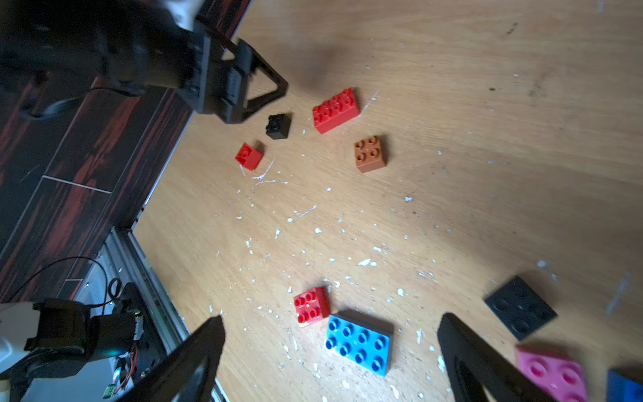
<question>Would a student be correct in claiming the camera is closer to the red square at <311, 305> than to the pink square brick at <554, 373>? Answer in JSON.</question>
<answer>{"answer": "no"}</answer>
<question>Lowering the maximum range of a depth filter until one of the red square or the pink square brick at <554, 373> is dropped, which goes first? Answer in JSON.</question>
<answer>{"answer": "the red square"}</answer>
<question>After swapping the pink square brick at <554, 373> with the orange-brown brick at <369, 158>, is the orange-brown brick at <369, 158> on the left or right side of the pink square brick at <554, 373>, as seen by the camera? Answer in JSON.</question>
<answer>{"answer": "right"}</answer>
<question>To help someone find the red square, should I tell them to look right of the pink square brick at <554, 373> in the image? Answer in JSON.</question>
<answer>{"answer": "no"}</answer>
